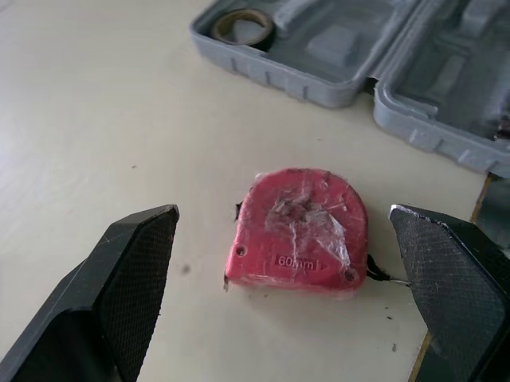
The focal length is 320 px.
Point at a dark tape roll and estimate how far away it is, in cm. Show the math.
Position in the image: (224, 25)
Endpoints: (215, 21), (275, 33)
Size in the image = sqrt((275 - 215)^2 + (33 - 21)^2) = 61 px
Actual size: about 4.1 cm
Depth = focal length * actual size / size in the image = 320 * 4.1 / 61 = 21.5 cm
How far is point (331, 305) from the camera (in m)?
0.133
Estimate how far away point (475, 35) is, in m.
0.193
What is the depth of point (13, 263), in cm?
15.3
